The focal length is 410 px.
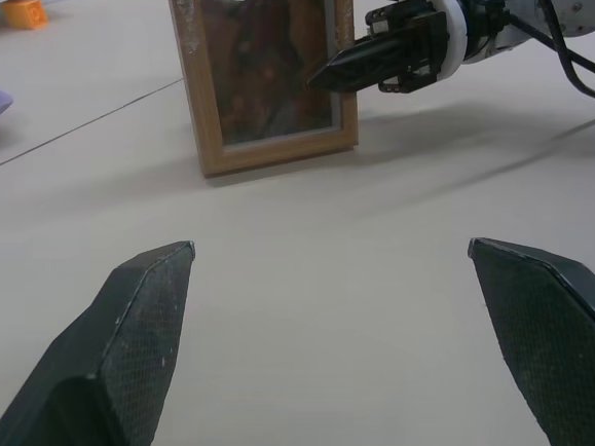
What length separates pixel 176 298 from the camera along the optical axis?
87mm

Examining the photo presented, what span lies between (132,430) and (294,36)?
24.6 centimetres

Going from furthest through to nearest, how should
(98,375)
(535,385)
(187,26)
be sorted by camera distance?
1. (187,26)
2. (535,385)
3. (98,375)

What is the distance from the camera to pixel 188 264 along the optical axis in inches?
3.84

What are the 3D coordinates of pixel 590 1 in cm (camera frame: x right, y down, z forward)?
(19.2, -14.6, 26.7)

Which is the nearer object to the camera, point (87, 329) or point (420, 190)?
point (87, 329)

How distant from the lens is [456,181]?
0.895ft

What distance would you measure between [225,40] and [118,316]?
0.731ft

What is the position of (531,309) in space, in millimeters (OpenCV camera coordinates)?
(44, 16, 77)

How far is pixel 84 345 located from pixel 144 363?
0.042 ft

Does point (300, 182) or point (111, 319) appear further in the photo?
point (300, 182)

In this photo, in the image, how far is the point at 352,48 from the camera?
0.842 feet

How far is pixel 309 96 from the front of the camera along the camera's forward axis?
0.273 meters

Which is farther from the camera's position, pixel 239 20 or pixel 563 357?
pixel 239 20

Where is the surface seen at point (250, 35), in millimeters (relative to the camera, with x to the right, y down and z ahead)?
(-29, -116, 249)

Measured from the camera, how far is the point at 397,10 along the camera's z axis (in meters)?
0.259

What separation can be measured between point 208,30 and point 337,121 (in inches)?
4.05

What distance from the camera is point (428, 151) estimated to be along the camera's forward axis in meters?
0.301

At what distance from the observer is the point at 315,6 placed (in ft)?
0.819

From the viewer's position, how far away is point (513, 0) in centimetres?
27.1

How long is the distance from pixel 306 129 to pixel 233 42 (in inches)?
2.90

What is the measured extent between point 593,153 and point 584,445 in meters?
0.297

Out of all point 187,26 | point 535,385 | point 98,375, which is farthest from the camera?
point 187,26
